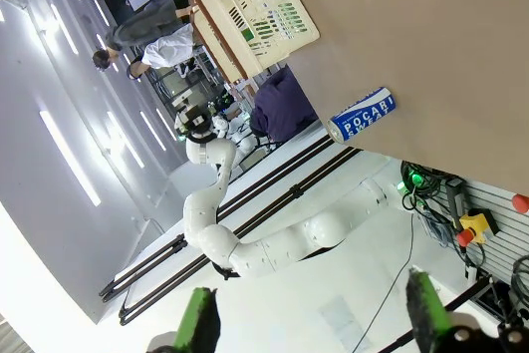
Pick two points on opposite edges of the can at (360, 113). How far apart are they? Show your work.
Actual size ~ 4.7 cm
Opposite edges: (354, 104), (368, 125)
Size in the image = sqrt((368 - 354)**2 + (125 - 104)**2) = 25 px
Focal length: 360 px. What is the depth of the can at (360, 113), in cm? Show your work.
Depth = focal length * actual size / size in the image = 360 * 4.7 / 25 = 67.7 cm
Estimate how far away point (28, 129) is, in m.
2.420
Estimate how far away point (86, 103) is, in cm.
411.8
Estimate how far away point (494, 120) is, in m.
0.447
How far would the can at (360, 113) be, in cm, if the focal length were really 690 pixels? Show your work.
Depth = focal length * actual size / size in the image = 690 * 4.7 / 25 = 129.7 cm
